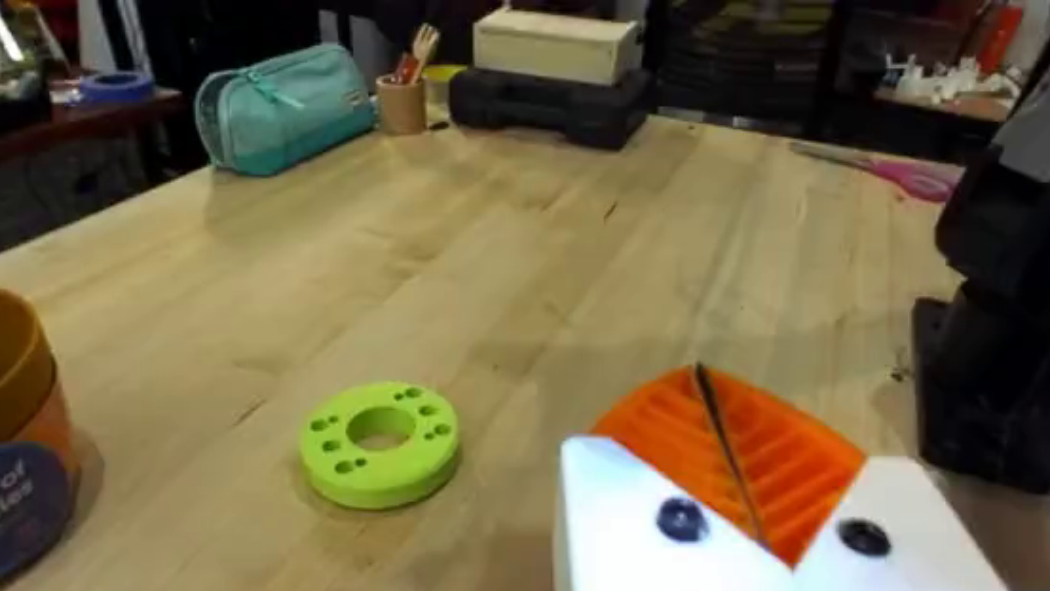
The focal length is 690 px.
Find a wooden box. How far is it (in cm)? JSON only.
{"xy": [559, 42], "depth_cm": 85.9}
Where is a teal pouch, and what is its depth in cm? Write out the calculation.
Location: (283, 103)
Edge pixels: (269, 59), (297, 162)
Size in pixels = sqrt((297 - 269)^2 + (162 - 59)^2) = 107 px
True size ≈ 11.2 cm
Distance = focal length * true size / size in pixels = 690 * 11.2 / 107 = 72.2 cm
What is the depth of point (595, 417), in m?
0.438
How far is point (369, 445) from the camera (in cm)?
40.3
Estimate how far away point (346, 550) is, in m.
0.348
